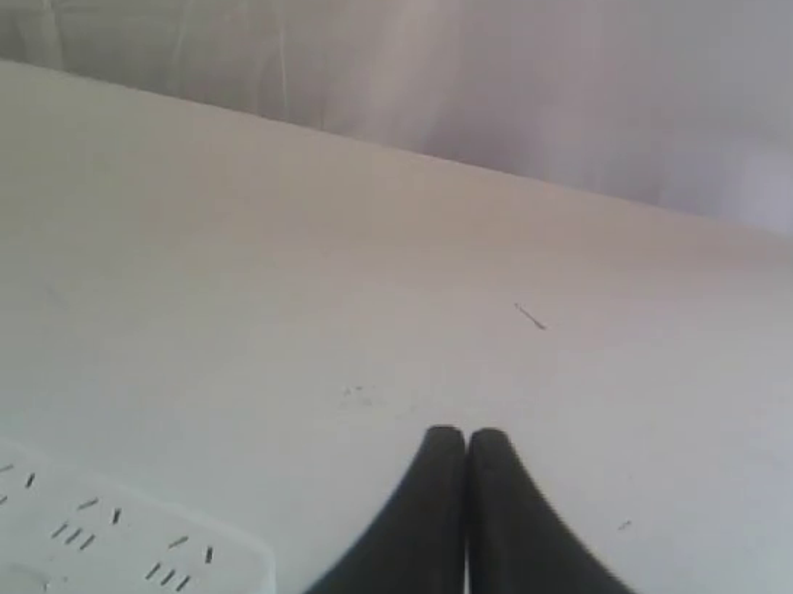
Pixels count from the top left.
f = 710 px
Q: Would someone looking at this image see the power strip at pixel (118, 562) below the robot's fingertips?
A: Yes.
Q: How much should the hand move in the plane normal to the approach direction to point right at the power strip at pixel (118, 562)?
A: 0.108 meters left, then 0.090 meters down.
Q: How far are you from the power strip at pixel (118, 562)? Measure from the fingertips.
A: Approx. 0.164 meters.
